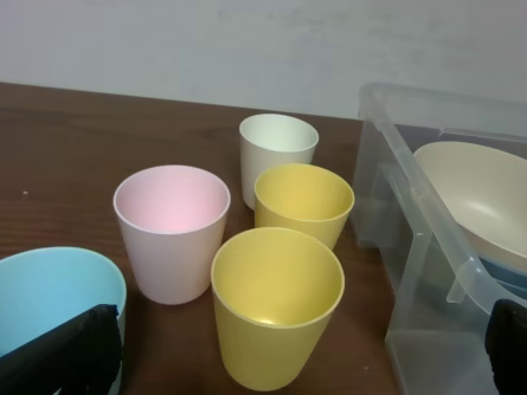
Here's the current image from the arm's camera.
If the gripper stays where it is, which is closer to its fingertips, the white cup seen at x=278, y=137 or the pink cup seen at x=171, y=201? The pink cup
Is the gripper located right or left of the blue cup seen at x=42, y=285 in the camera view? Right
With respect to the white cup seen at x=278, y=137, where is the blue cup seen at x=42, y=285 in depth from the camera: closer or farther? Closer
